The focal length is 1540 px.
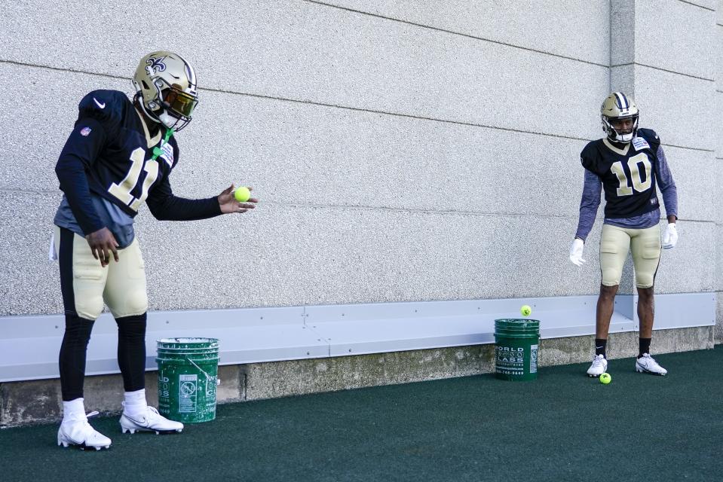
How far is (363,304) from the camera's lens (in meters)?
11.1

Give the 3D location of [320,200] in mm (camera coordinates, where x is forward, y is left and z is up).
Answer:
(10812, 285, 282)

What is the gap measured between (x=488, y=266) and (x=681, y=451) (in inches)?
212

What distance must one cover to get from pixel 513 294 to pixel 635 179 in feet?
5.61

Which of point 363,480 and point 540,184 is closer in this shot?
point 363,480

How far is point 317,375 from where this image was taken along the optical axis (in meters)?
10.2

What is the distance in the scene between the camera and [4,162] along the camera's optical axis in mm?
8484

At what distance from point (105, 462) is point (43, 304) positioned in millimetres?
2175

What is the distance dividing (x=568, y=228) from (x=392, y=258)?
2.81m

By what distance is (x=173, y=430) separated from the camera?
7824 millimetres

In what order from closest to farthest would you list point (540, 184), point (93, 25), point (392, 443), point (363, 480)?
point (363, 480)
point (392, 443)
point (93, 25)
point (540, 184)

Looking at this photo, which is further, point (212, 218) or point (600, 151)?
point (600, 151)

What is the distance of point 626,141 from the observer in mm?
11734

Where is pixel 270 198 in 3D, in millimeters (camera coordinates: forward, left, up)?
(10344, 611, 285)

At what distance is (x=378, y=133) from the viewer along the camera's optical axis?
1141 centimetres

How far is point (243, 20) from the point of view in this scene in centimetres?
1016

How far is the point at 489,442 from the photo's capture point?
25.0 feet

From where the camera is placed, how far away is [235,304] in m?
10.1

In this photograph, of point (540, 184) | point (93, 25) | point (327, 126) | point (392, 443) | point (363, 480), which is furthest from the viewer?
point (540, 184)

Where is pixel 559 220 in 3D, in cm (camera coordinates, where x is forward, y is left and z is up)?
(1369, -176, 18)

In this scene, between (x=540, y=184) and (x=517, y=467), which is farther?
(x=540, y=184)

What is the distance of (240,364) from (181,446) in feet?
7.26

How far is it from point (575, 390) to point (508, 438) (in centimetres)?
293
